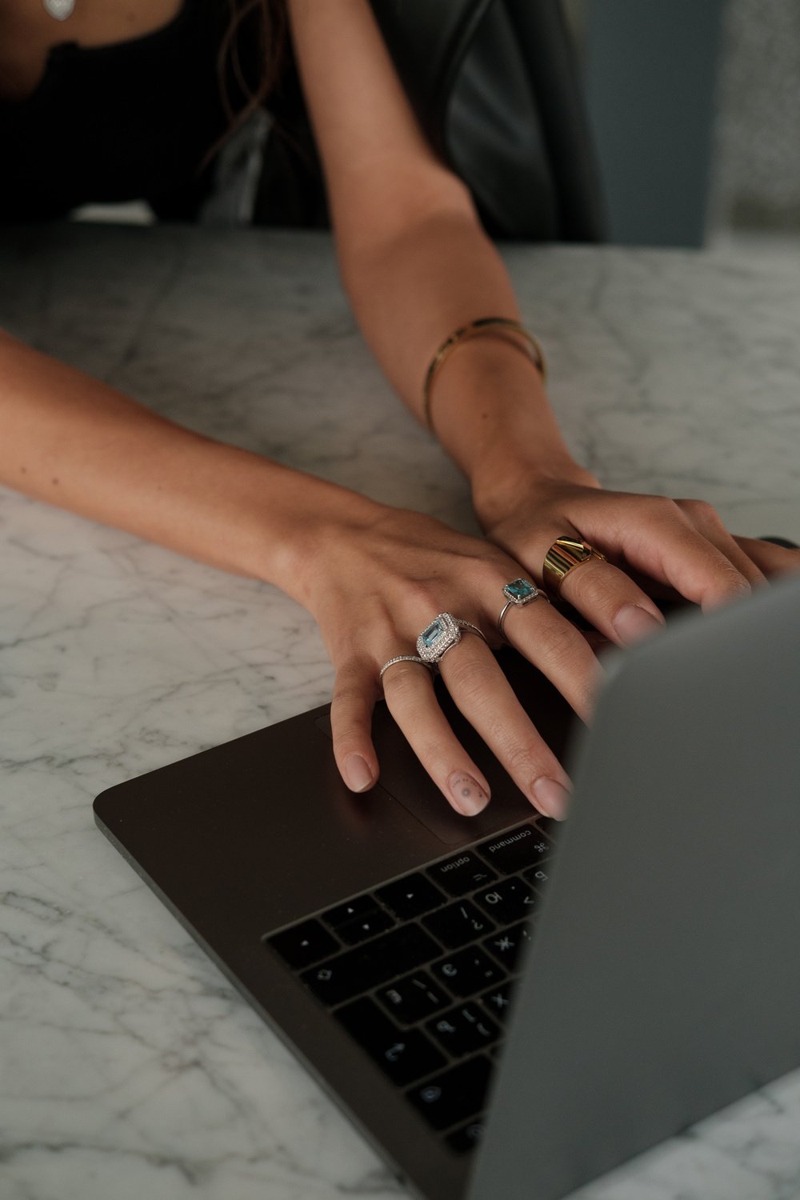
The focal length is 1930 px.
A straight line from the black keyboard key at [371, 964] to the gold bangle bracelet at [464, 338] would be 17 inches long.
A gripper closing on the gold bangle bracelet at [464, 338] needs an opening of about 2 inches.
